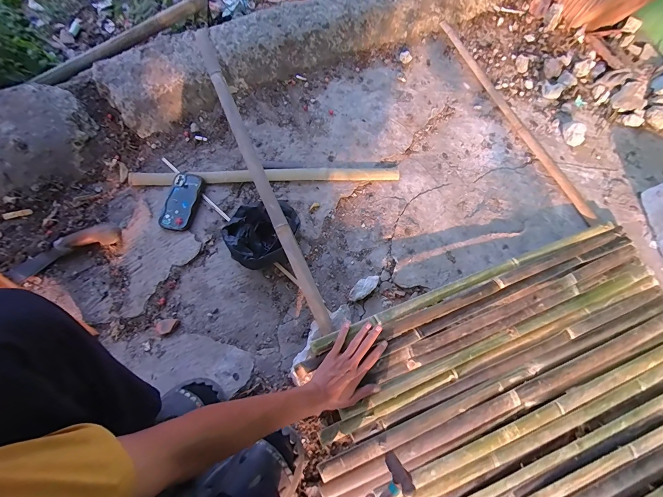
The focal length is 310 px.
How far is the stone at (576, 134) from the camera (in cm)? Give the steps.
Edge pixels: (575, 122), (575, 147)
Real size across the view ~ 7.8 cm
Size in pixels = 147 - 122 = 25 px
Depth = focal length * real size / size in pixels = 310 * 7.8 / 25 = 96.7 cm
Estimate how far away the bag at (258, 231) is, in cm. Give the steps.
Edge pixels: (221, 229), (298, 229)
Real size across the view ~ 19.8 cm
Size in pixels = 298 - 221 = 77 px
Depth = focal length * real size / size in pixels = 310 * 19.8 / 77 = 79.7 cm
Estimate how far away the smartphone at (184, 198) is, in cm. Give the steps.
Edge pixels: (192, 173), (171, 230)
Real size across the view ~ 16.6 cm
Size in pixels = sqrt((192 - 171)**2 + (230 - 173)**2) = 61 px
Depth = focal length * real size / size in pixels = 310 * 16.6 / 61 = 84.4 cm
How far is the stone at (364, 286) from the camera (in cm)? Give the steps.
Edge pixels: (350, 301), (377, 275)
Real size across the view ~ 9.4 cm
Size in pixels = sqrt((377 - 350)**2 + (301 - 275)**2) = 37 px
Depth = focal length * real size / size in pixels = 310 * 9.4 / 37 = 78.8 cm
